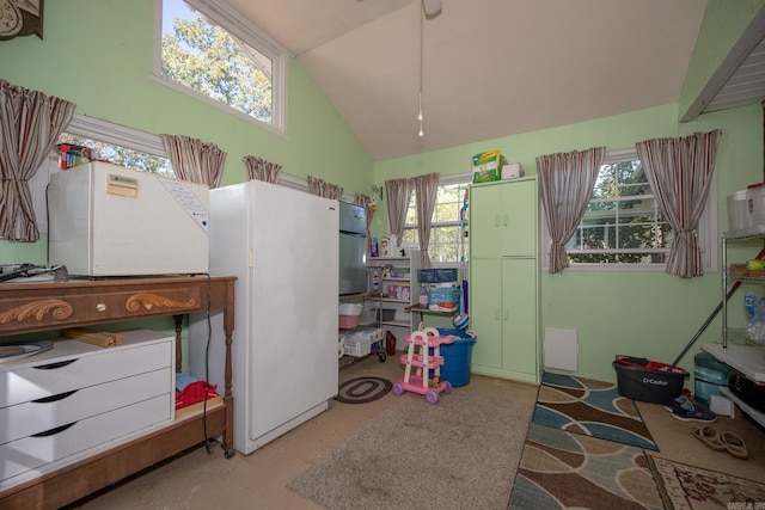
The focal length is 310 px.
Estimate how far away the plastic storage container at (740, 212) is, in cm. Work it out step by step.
Edges: (736, 191), (740, 229)
Actual size parallel to the image plane ≈ 29.2 cm
Apparent size = √((740 - 736)² + (229 - 191)²) = 38 px
Depth = focal length · actual size / apparent size = 310 · 29.2 / 38 = 238.2 cm
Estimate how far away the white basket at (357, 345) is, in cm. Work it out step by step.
Edges: (344, 347), (371, 347)
Actual size parallel to the image plane ≈ 29.1 cm
Apparent size = 371 - 344 = 27 px
Depth = focal length · actual size / apparent size = 310 · 29.1 / 27 = 334.1 cm
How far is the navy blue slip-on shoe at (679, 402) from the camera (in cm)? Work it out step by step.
Edges: (664, 407), (694, 406)
Actual size parallel to the image plane ≈ 23.5 cm
Apparent size = √((694 - 664)² + (407 - 406)²) = 30 px
Depth = focal length · actual size / apparent size = 310 · 23.5 / 30 = 242.8 cm
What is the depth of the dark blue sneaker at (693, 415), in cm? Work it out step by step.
Edges: (670, 413), (716, 415)
Actual size parallel to the image plane ≈ 34.0 cm
Apparent size = √((716 - 670)² + (415 - 413)²) = 46 px
Depth = focal length · actual size / apparent size = 310 · 34.0 / 46 = 229.1 cm
